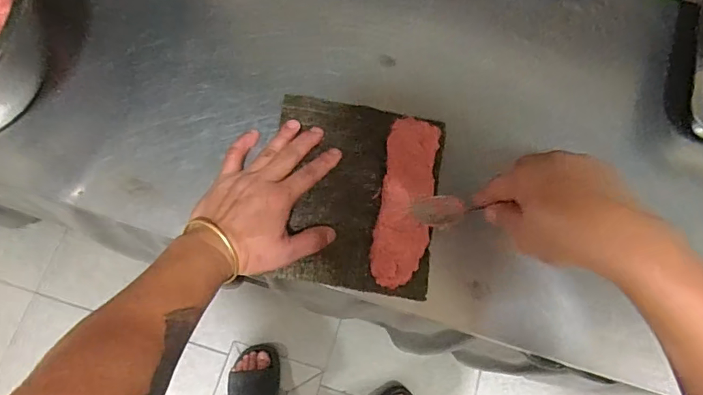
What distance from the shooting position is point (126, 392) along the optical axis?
0.289 meters

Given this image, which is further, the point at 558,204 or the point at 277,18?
the point at 277,18

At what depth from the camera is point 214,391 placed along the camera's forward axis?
1204mm

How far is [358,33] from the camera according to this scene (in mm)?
560

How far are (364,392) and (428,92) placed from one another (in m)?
0.914

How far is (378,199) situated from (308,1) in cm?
25.8

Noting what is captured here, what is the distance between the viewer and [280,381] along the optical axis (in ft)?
3.932

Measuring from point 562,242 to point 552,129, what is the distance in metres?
0.248

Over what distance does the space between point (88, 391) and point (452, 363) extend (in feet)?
3.516

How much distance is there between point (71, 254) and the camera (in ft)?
4.255

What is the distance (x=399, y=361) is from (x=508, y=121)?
2.827ft

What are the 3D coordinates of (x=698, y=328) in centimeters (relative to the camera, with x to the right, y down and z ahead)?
(21.5, 8.2, 29.1)

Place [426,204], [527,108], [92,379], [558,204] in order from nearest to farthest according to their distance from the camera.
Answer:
1. [92,379]
2. [558,204]
3. [426,204]
4. [527,108]

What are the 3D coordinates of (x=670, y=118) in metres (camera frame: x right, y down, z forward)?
(0.377, -0.093, 0.554)

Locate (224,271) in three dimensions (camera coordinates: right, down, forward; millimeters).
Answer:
(-117, 68, 430)

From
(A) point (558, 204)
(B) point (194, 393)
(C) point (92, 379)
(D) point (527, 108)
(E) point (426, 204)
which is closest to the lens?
(C) point (92, 379)

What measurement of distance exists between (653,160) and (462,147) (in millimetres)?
234

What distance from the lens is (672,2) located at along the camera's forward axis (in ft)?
1.912

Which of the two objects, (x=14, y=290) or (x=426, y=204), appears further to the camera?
(x=14, y=290)

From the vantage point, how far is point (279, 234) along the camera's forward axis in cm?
45.3

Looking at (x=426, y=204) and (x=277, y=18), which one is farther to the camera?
(x=277, y=18)

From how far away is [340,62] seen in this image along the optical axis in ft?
1.814

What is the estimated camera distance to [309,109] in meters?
0.520
